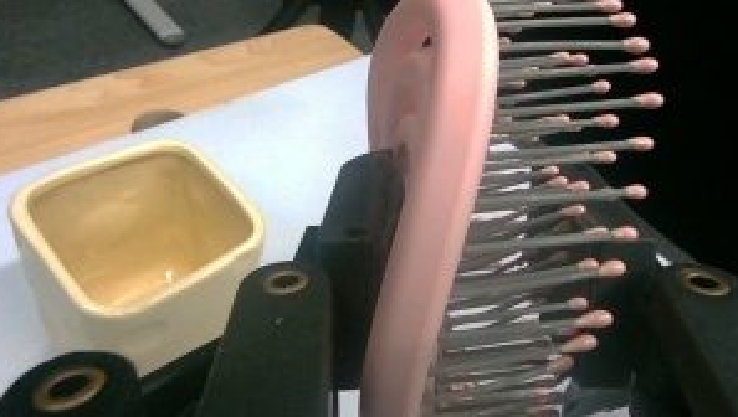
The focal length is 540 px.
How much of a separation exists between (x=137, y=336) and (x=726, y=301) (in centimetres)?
20.8

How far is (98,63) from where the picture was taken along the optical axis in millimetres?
1398

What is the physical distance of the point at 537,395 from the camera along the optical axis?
0.083 metres

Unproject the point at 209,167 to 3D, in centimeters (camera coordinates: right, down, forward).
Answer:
(-7.5, -2.0, 26.4)

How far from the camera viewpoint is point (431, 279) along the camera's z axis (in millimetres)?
64

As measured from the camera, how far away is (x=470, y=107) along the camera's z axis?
6.3 centimetres

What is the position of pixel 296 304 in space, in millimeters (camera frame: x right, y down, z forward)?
(-9, 12, 70)

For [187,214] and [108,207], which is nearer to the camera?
[108,207]

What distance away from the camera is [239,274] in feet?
0.803

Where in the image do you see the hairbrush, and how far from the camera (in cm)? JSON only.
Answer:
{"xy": [433, 189], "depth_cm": 6.3}

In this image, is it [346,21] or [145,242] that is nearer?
[145,242]

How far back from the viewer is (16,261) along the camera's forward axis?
331mm

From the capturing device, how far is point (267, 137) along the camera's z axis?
0.452 meters

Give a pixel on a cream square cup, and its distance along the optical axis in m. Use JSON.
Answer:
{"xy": [137, 242], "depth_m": 0.302}

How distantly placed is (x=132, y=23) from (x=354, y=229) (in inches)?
66.52

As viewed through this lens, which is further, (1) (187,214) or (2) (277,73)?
(2) (277,73)

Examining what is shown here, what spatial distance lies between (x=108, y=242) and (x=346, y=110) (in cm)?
26.2

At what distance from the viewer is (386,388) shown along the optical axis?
6.8 centimetres

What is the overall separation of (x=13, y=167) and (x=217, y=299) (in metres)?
0.251
